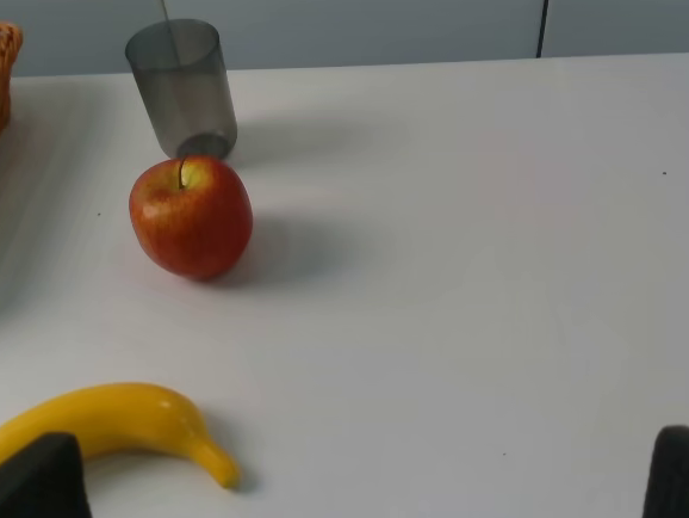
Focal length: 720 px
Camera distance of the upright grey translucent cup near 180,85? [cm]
52.6 centimeters
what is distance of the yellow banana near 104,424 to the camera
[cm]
37.9 centimeters
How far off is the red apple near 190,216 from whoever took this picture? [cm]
44.4 centimeters
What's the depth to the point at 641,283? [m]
0.465 meters
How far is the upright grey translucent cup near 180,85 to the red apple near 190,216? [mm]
131 millimeters
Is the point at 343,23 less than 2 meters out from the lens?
yes
